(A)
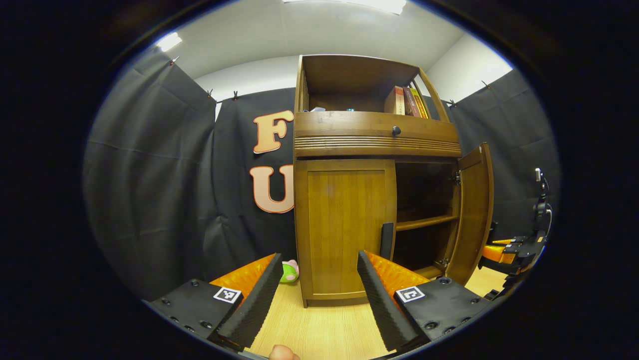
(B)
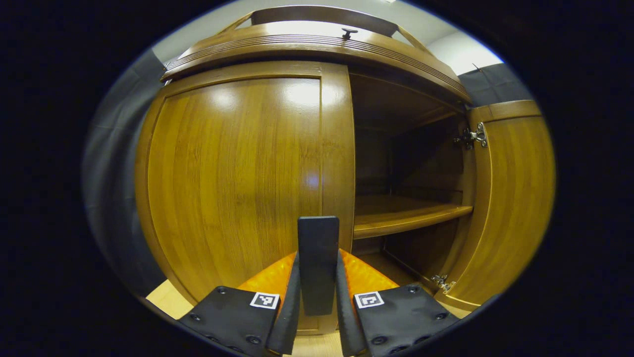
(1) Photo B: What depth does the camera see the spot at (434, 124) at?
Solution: 11.2 in
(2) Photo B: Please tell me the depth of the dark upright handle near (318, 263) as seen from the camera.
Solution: 4.4 in
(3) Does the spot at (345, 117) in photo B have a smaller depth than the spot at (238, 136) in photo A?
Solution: yep
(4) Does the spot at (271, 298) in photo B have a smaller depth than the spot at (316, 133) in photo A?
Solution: yep
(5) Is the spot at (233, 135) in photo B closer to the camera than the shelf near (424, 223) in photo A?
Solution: yep
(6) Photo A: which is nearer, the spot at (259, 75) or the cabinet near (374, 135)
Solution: the cabinet near (374, 135)
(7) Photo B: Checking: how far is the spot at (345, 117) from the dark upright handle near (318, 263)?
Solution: 6.1 in
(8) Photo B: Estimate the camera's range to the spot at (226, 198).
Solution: 5.3 in
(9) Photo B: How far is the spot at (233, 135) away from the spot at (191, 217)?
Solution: 4.3 in
